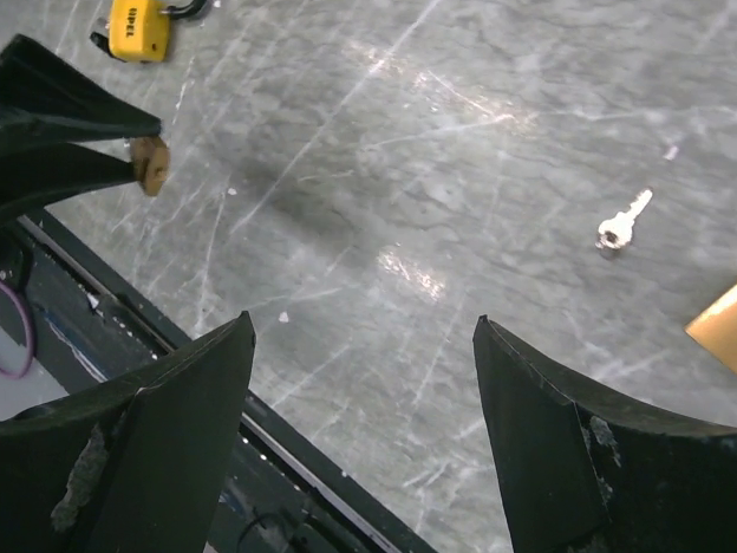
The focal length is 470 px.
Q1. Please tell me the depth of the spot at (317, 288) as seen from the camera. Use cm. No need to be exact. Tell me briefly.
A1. Looks like 33 cm.

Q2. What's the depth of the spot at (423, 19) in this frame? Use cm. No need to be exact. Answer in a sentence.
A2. The camera is 28 cm from the spot at (423, 19).

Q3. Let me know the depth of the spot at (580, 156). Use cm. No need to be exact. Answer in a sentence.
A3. It's about 24 cm away.

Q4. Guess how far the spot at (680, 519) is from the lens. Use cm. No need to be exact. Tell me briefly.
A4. 5 cm.

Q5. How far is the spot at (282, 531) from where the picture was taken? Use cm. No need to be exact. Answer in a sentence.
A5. The camera is 37 cm from the spot at (282, 531).

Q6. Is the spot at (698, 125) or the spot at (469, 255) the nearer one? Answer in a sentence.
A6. It looks like the spot at (698, 125) is nearer.

